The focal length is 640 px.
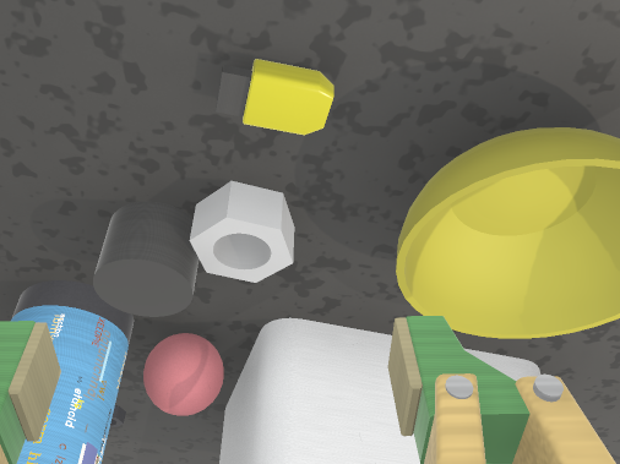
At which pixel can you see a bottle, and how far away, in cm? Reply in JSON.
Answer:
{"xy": [75, 405], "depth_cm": 28.5}

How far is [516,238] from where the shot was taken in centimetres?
27.9

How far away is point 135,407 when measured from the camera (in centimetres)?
42.8

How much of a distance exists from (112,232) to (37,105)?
2.42 inches

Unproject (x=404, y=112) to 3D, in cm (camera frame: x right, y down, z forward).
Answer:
(3.5, -4.4, 23.3)

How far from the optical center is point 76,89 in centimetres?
22.6

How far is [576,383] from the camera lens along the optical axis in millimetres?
388

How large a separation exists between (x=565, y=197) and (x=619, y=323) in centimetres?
11.3

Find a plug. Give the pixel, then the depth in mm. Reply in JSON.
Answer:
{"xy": [276, 97], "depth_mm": 214}

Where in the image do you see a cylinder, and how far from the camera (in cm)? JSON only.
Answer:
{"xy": [147, 261], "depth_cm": 25.3}

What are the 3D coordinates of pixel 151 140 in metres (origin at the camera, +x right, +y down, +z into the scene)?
(-0.062, -0.036, 0.245)

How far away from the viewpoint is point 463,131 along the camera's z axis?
24.0 centimetres

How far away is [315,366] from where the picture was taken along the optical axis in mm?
325

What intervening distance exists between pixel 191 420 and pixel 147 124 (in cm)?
26.6

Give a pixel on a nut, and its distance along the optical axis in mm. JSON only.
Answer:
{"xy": [243, 217], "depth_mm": 251}

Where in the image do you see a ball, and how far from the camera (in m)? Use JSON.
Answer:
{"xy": [183, 374], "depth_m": 0.324}

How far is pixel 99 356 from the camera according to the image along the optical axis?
1.002ft

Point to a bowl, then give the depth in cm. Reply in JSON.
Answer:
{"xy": [547, 234], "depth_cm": 27.6}

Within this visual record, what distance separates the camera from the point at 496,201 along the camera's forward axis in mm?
263
